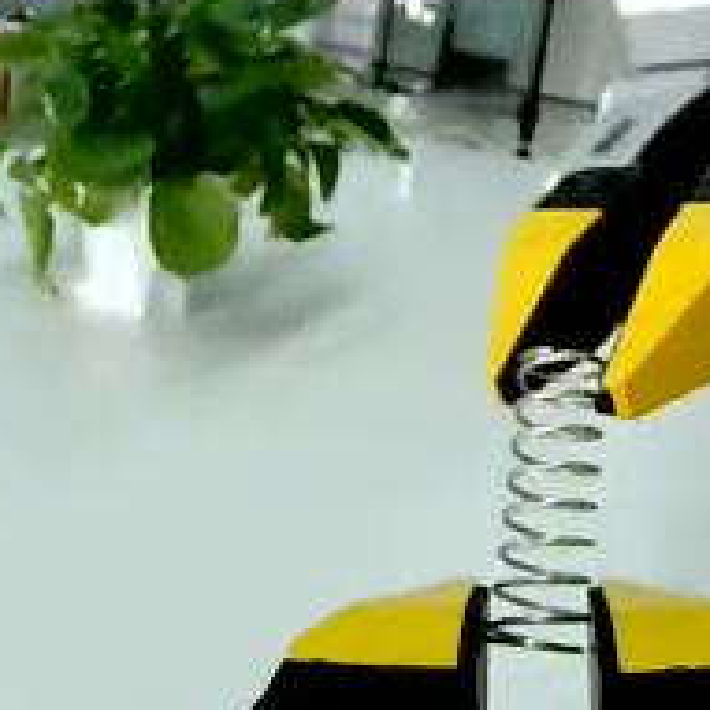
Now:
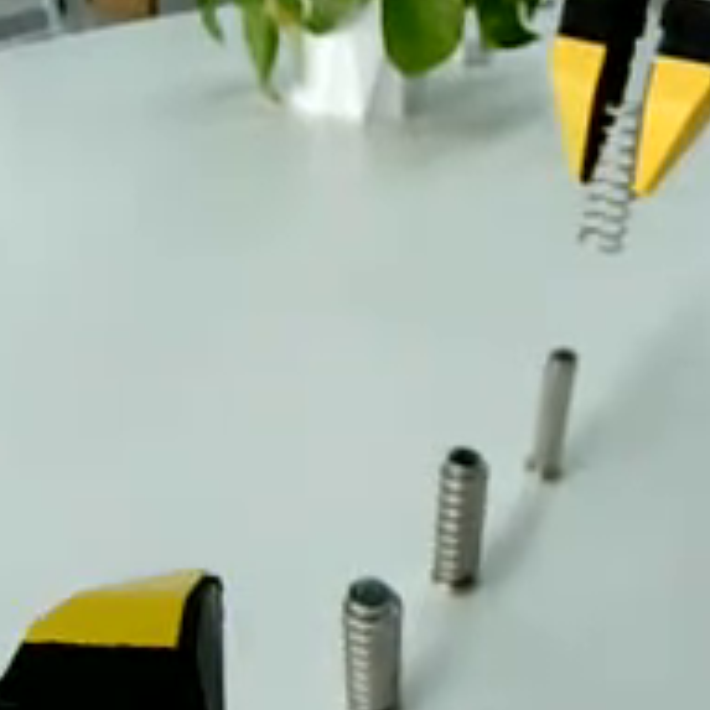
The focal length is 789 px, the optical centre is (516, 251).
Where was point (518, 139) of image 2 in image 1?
[299, 344]
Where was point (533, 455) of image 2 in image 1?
out of view
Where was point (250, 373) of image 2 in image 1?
out of view
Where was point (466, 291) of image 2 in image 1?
[209, 572]
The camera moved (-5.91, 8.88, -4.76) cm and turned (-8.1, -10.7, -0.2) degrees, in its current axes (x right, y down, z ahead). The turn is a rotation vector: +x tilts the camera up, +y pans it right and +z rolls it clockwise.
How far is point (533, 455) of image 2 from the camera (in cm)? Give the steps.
In image 1: out of view, so can't triangulate
Depth by eye ~ 31.3 cm
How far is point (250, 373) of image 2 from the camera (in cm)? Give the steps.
In image 1: out of view, so can't triangulate
Depth by eye ~ 35.3 cm
